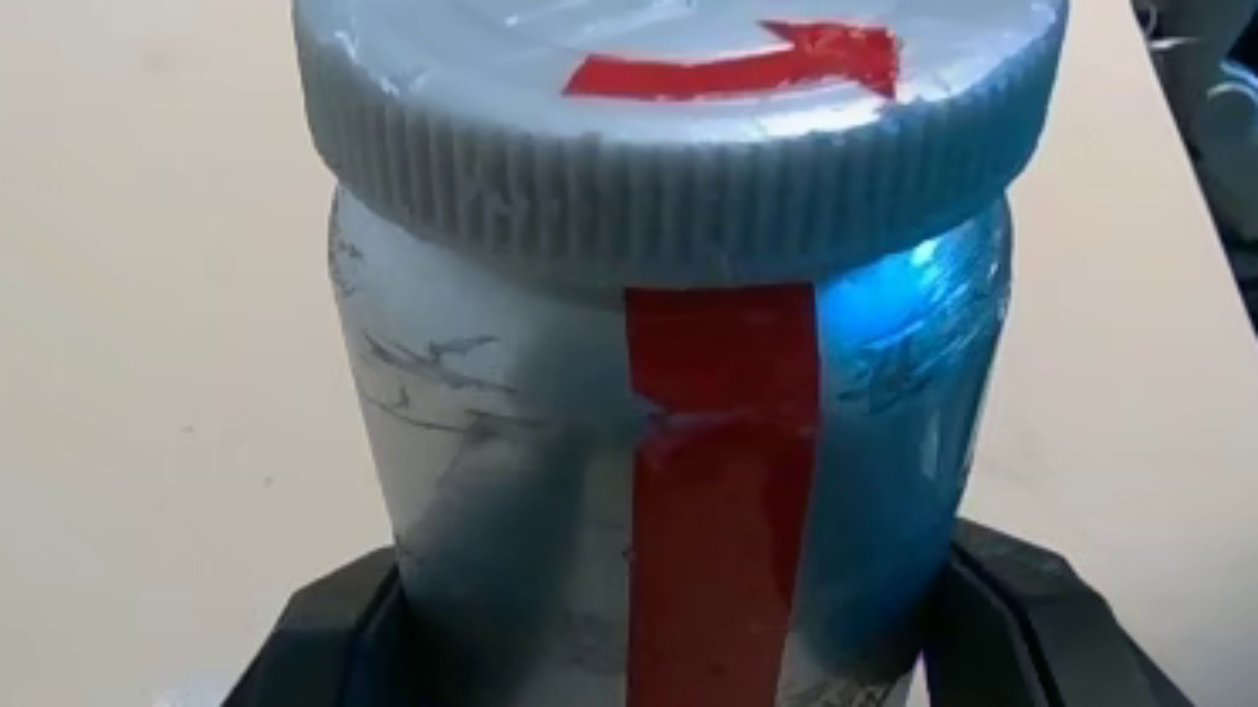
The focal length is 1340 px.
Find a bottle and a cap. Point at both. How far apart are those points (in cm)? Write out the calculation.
Bottle: at (681, 99), depth: about 7.3 cm
Cap: at (613, 52), depth: about 7.7 cm
Difference in the image plane: about 0.5 cm
Depth difference = 7.7 - 7.3 = 0.4 cm
Distance = sqrt(difference in the image plane^2 + depth difference^2) = sqrt(0.5^2 + 0.4^2) = 0.6 cm
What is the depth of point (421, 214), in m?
0.078
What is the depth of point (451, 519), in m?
0.097
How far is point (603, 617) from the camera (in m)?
0.097
